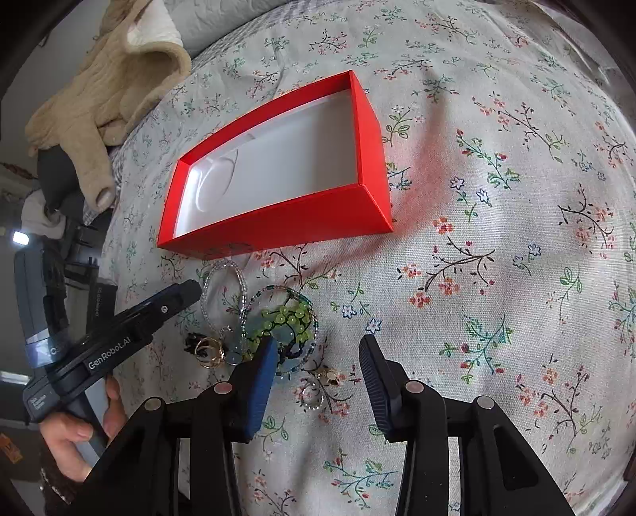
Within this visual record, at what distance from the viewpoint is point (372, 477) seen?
4.44 inches

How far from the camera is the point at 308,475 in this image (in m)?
0.127

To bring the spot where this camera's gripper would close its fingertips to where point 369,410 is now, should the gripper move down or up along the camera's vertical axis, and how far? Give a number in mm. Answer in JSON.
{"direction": "down", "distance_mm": 40}

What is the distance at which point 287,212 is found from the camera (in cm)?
11.7

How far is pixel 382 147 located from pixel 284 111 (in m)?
0.074

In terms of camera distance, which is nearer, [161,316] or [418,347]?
[418,347]

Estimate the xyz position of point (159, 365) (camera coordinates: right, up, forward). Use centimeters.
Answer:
(-18.8, -10.2, 23.1)

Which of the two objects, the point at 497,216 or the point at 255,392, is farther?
the point at 497,216

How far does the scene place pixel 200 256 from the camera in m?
0.204

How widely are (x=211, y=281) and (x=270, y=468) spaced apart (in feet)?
0.554

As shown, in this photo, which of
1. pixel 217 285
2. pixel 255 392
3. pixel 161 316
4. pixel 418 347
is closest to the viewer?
pixel 255 392

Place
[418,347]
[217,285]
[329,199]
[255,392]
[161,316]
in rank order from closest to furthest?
1. [255,392]
2. [329,199]
3. [418,347]
4. [161,316]
5. [217,285]

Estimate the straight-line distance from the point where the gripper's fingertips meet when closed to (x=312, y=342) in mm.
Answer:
26

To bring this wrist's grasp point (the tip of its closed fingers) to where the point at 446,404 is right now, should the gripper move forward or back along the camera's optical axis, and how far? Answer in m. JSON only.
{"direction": "back", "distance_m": 0.061}

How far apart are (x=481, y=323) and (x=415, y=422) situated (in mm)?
80

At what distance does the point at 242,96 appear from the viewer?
280 millimetres

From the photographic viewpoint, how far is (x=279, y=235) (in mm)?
151

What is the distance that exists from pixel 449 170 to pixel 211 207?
176 mm

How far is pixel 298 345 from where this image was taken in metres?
0.148

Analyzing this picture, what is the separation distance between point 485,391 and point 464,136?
16.1 centimetres

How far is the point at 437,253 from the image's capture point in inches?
5.02

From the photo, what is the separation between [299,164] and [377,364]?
11.8 centimetres

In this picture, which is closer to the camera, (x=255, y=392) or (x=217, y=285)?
(x=255, y=392)

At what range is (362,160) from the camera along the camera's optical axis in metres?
0.095

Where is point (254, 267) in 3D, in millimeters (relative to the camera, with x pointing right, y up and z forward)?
(-48, 9, 181)

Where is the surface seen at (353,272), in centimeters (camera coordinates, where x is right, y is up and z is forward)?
(2.0, 0.4, 14.1)

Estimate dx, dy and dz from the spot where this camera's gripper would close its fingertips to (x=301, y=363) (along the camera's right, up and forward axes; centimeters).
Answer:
(-1.3, -1.9, 2.5)
